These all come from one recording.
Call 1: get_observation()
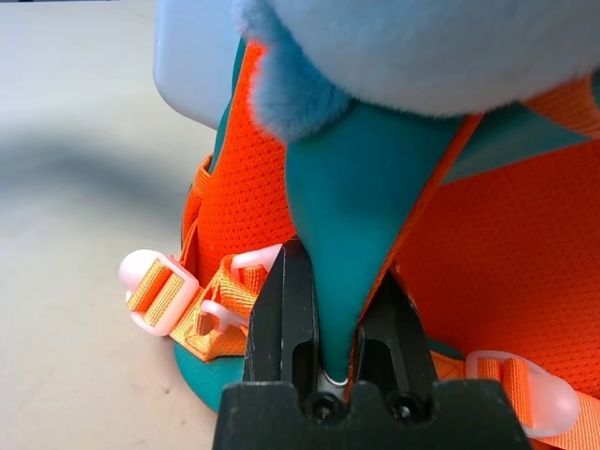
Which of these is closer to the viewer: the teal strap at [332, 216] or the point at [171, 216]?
teal strap at [332, 216]

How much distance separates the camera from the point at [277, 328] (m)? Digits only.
0.084

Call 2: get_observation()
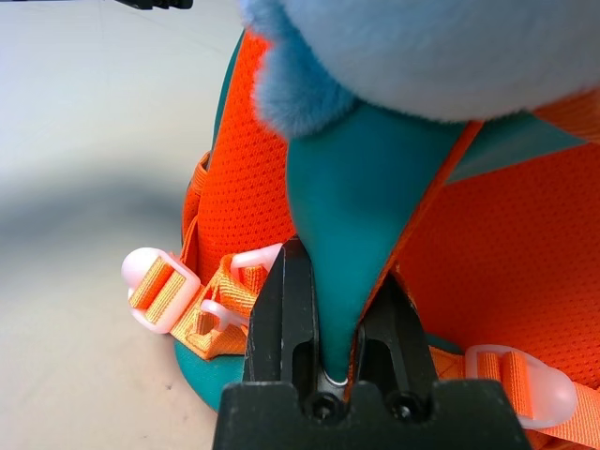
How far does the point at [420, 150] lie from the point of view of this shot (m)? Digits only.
0.070

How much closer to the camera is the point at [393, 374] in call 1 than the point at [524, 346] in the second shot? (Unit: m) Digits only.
0.062

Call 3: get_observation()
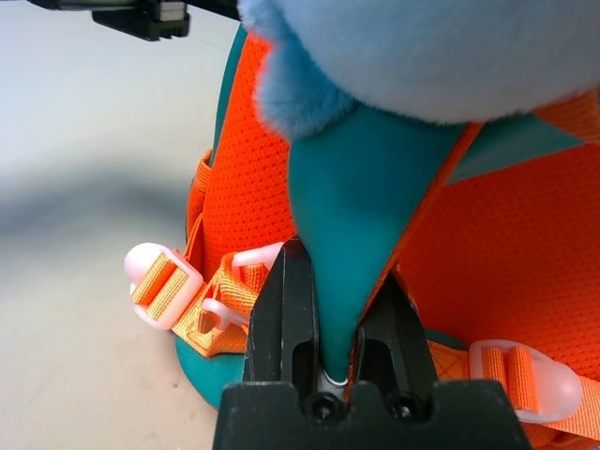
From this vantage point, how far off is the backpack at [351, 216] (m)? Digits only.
0.081

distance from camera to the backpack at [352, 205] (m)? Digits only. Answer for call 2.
0.080

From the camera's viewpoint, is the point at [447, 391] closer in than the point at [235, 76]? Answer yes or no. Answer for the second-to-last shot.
yes

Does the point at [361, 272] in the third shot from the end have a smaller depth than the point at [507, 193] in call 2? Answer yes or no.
yes

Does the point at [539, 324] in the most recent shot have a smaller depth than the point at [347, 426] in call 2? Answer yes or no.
no

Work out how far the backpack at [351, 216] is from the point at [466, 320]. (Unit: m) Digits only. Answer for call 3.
0.083

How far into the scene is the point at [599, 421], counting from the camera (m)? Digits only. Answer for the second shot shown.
0.119

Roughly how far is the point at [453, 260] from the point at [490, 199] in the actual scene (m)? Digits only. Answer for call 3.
0.025

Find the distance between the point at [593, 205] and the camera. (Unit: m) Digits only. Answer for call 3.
0.104

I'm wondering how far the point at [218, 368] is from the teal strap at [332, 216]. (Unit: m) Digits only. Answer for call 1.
0.096

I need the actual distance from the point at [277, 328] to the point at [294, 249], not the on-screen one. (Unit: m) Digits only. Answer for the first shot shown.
0.028

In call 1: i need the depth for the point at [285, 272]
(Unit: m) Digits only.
0.099

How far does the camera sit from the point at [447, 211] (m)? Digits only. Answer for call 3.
0.122

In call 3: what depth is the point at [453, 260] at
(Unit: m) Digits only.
0.129

